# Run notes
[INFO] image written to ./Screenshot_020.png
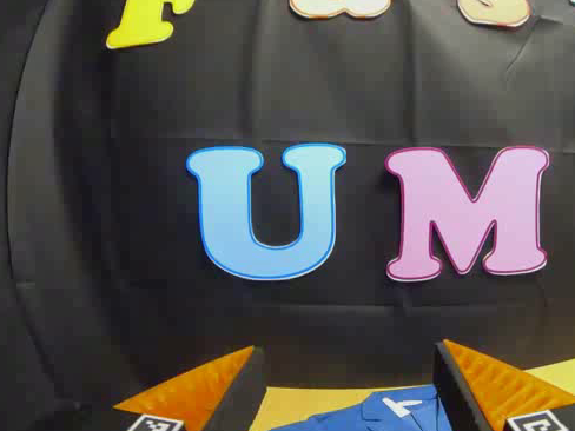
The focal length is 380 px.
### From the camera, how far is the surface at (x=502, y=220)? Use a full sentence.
The estimated depth of the surface at (x=502, y=220) from the camera is 0.644 m.

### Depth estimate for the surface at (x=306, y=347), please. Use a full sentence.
In this image, the depth of the surface at (x=306, y=347) is roughly 0.729 m.

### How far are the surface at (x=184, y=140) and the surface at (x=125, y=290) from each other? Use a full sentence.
The distance separating the surface at (x=184, y=140) and the surface at (x=125, y=290) is roughly 0.385 m.

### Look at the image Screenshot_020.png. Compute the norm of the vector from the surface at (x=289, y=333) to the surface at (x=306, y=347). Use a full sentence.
The actual distance between the surface at (x=289, y=333) and the surface at (x=306, y=347) is close to 0.050 m.

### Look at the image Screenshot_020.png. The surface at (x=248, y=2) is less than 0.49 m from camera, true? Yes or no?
no

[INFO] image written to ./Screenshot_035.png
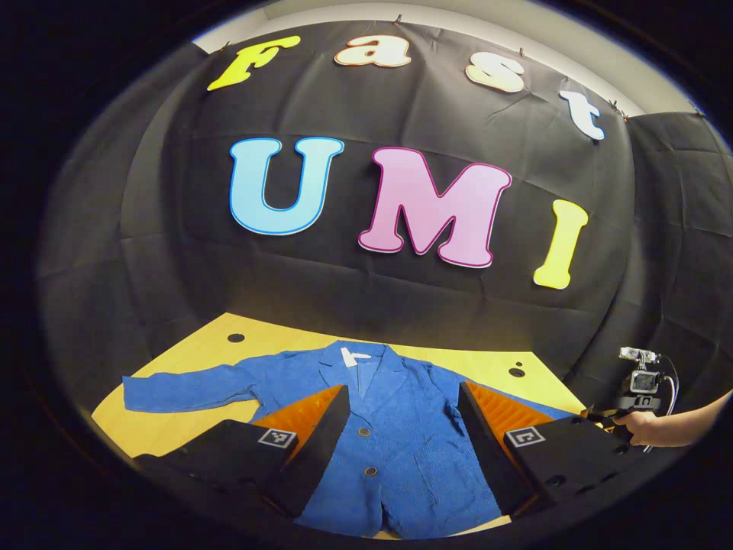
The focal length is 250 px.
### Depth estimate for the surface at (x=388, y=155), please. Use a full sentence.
Looking through the camera, the surface at (x=388, y=155) is about 0.477 m away.

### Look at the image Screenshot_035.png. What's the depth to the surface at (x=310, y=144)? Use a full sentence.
From where the picture was taken, the surface at (x=310, y=144) is about 0.486 m away.

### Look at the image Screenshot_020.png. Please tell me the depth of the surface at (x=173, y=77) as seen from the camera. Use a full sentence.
The surface at (x=173, y=77) has a depth from the camera of 0.696 m.

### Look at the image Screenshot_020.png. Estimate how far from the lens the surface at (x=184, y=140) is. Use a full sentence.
In camera coordinates, the surface at (x=184, y=140) has a depth of 0.708 m.

